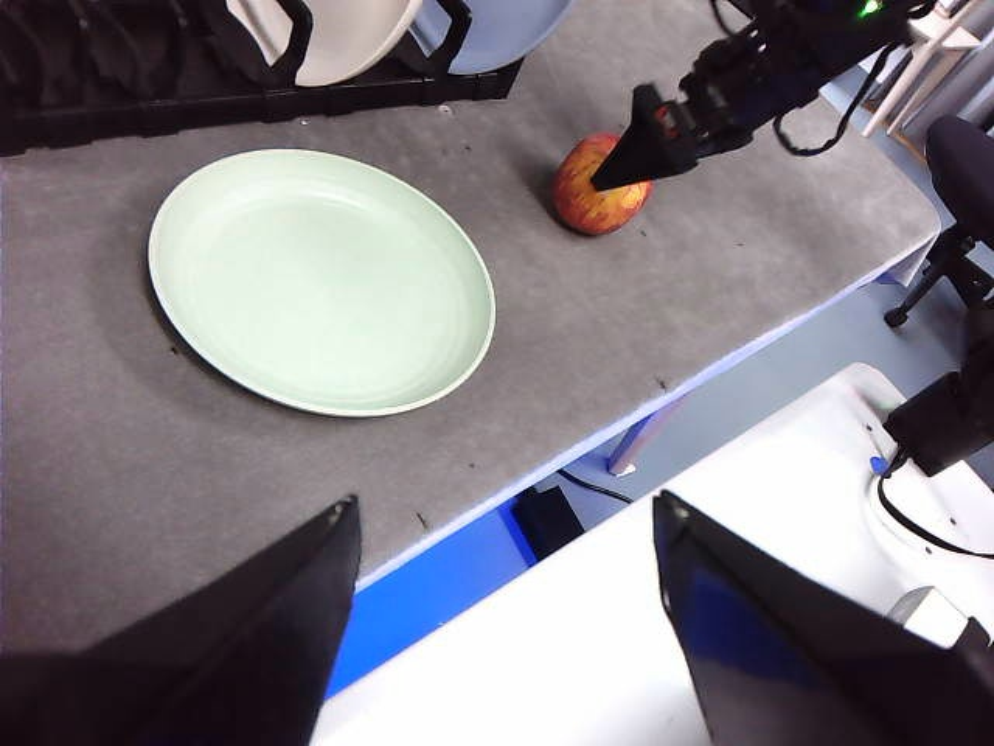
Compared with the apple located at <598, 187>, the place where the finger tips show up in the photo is lower.
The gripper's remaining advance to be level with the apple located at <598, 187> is 43.0 cm.
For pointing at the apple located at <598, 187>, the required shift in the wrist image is up.
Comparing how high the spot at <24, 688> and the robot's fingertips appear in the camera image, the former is lower.
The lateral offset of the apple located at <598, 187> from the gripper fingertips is 6.8 cm to the right.
